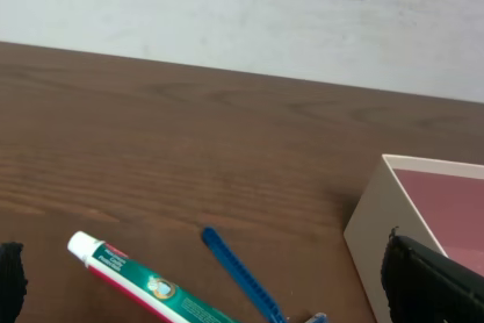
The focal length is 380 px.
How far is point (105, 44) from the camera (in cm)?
59.8
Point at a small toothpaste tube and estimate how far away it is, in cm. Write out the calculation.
Location: (189, 315)
Edges: (149, 308), (165, 280)
Span in pixels = √((165 − 149)² + (308 − 280)²) = 32 px
Real span ≈ 2.0 cm
Depth = focal length × real span ÷ span in pixels = 380 × 2.0 ÷ 32 = 23.8 cm
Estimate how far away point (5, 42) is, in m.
0.598
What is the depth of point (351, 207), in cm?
37.4
